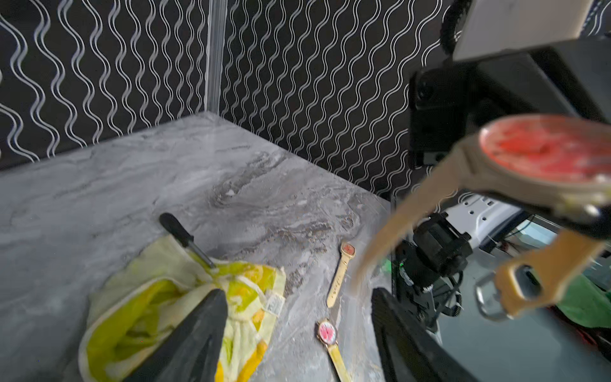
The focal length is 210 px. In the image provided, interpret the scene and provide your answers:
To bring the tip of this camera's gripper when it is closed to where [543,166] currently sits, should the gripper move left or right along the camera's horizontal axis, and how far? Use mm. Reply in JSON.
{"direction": "right", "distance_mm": 61}

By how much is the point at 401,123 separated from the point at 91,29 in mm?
763

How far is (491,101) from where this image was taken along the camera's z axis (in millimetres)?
99

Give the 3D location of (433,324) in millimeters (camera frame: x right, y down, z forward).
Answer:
(243, 246, 390)

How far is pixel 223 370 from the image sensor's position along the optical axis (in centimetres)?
26.4

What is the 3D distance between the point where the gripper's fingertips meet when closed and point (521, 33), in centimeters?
16.0

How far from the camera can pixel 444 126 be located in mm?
134

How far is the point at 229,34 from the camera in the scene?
71.8 centimetres

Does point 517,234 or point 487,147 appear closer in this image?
point 487,147

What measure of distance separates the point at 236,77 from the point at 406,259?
2.483ft

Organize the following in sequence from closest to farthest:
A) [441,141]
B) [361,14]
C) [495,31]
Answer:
[495,31] < [441,141] < [361,14]

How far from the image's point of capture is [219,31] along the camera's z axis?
71.1 centimetres

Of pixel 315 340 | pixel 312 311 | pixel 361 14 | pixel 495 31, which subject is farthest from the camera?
pixel 361 14

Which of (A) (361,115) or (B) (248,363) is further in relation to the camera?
(A) (361,115)

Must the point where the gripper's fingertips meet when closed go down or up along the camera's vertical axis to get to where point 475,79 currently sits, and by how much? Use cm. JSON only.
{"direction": "up", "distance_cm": 9.8}

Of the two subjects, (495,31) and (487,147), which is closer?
(487,147)

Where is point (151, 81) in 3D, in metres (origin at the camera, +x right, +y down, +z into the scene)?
(-0.415, -0.259, 0.592)

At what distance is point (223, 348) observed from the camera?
0.28m

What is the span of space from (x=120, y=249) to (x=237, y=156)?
356 millimetres

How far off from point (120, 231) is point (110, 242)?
2.2 cm

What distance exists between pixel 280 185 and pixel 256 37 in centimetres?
46.4

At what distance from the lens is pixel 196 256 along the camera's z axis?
361 millimetres

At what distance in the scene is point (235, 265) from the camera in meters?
0.37

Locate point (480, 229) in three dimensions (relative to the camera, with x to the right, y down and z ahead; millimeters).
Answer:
(304, 77, 360)

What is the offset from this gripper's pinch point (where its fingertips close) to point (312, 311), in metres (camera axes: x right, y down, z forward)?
(0.018, 0.153, 0.258)

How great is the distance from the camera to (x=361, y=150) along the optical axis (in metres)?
0.71

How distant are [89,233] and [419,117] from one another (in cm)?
47.3
